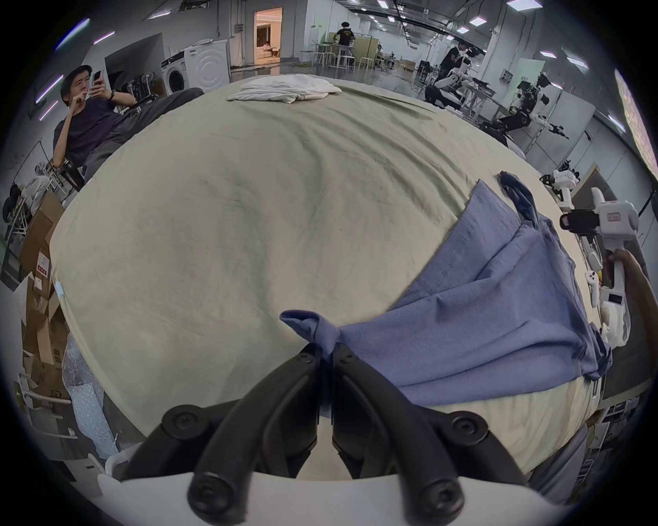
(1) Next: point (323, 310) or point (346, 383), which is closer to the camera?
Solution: point (346, 383)
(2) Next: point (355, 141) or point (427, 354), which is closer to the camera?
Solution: point (427, 354)
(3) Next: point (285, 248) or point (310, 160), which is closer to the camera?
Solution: point (285, 248)
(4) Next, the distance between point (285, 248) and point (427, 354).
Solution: ~14.6 centimeters
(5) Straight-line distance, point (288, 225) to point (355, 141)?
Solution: ~19.6 centimeters
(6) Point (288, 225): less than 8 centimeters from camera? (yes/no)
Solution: no
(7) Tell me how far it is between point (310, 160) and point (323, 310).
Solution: ~19.0 centimeters
